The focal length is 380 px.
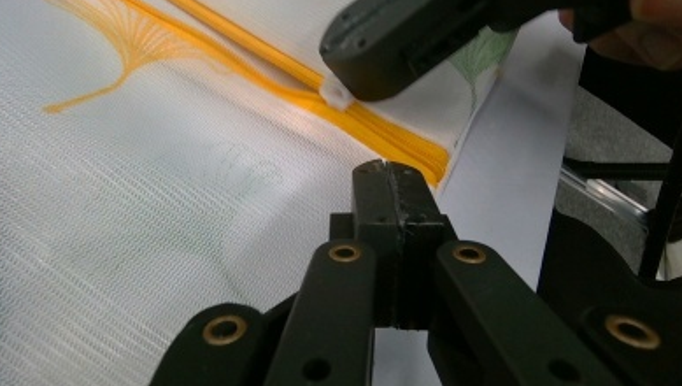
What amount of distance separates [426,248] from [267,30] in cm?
9.5

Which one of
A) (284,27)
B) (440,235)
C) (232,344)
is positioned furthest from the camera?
(284,27)

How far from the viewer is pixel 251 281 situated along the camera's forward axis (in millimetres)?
91

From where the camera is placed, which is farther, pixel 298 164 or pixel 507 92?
pixel 507 92

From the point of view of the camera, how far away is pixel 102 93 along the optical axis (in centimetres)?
10.0

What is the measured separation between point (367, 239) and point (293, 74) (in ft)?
0.234

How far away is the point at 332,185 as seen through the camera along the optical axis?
109 mm

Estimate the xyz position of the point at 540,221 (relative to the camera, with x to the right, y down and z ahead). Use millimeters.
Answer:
(67, 10, 127)

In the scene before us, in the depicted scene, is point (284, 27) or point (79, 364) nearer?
point (79, 364)

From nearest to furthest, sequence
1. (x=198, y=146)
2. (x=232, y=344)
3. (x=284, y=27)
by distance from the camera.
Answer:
(x=232, y=344)
(x=198, y=146)
(x=284, y=27)

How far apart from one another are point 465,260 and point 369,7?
73 millimetres

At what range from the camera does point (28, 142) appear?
0.291 ft

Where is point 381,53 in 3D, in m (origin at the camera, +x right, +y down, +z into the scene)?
(0.010, -0.036, 0.097)

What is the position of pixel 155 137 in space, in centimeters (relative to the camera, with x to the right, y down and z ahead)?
(-4.8, -1.4, 9.9)

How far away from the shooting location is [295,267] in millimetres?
96

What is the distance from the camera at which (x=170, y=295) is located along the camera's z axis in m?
0.084

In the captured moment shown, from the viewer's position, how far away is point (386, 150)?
117 millimetres

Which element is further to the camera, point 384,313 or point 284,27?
point 284,27

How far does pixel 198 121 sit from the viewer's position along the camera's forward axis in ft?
0.346

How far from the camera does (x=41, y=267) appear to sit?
79 mm

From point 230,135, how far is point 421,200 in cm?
5.8

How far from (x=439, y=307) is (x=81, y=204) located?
81 millimetres

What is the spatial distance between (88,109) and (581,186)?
1.105 meters
